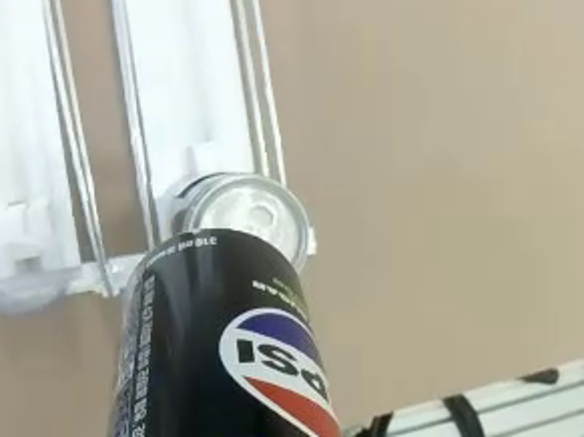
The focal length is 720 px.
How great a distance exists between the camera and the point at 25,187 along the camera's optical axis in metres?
0.422

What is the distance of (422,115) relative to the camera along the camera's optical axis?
48.6cm

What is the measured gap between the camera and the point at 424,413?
64.3 cm

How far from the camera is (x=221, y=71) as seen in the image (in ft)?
1.470

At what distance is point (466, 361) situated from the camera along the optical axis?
502mm

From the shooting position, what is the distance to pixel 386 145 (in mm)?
481

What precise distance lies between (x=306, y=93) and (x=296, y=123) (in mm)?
21

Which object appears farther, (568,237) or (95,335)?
(568,237)

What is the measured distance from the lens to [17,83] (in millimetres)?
420

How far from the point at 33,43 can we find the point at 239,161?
14.9 cm

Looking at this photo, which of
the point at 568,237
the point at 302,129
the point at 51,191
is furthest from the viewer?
the point at 568,237

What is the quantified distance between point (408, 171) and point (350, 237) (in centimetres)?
6.0

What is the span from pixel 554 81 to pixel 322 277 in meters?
0.228

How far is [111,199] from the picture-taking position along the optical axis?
439 mm

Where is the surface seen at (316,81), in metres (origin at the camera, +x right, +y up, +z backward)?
(0.017, 0.090, -0.468)

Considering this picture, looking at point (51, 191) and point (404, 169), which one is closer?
point (51, 191)

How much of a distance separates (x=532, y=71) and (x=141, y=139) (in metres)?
0.281

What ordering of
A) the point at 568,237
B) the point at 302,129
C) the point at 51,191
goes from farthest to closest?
the point at 568,237, the point at 302,129, the point at 51,191

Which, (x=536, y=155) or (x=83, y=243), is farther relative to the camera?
(x=536, y=155)

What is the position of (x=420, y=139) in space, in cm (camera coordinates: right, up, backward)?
(8.7, 5.5, -48.6)

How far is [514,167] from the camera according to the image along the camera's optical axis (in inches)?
19.83

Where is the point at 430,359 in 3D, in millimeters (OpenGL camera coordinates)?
(98, -97, -495)

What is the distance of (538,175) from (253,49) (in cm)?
22.1
